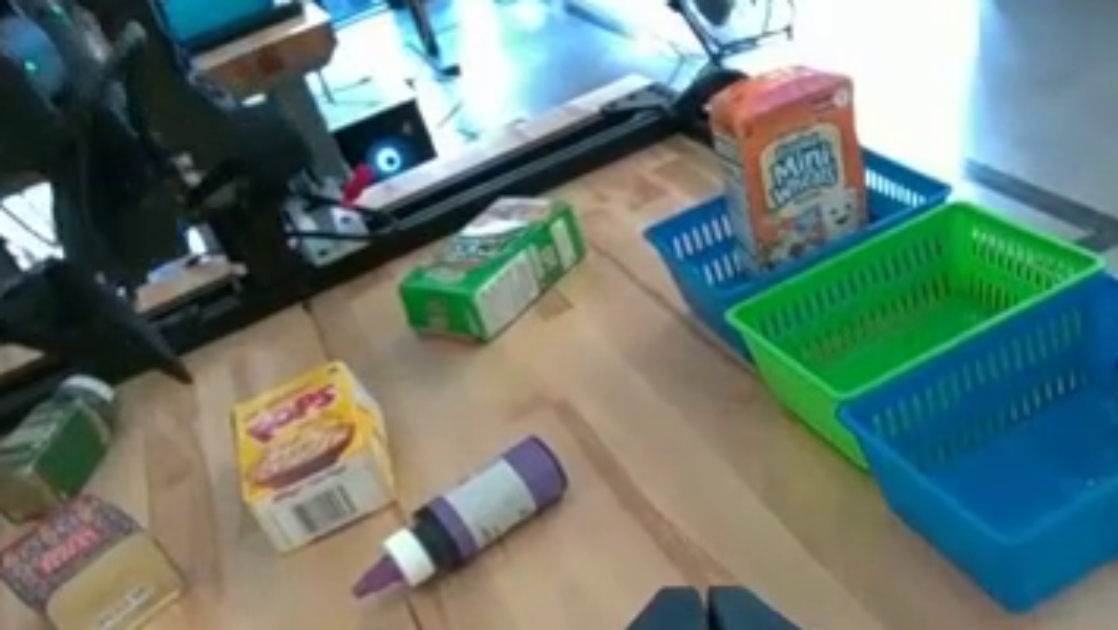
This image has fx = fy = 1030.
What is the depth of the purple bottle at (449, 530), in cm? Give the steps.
True size: about 12.0 cm
Opposite edges: (354, 594), (556, 459)
Size in the image = sqrt((556 - 354)^2 + (594 - 459)^2) = 243 px
Depth = focal length * true size / size in the image = 1030 * 12.0 / 243 = 50.9 cm
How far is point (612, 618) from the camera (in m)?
0.47
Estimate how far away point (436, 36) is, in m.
4.21
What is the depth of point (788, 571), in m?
0.46
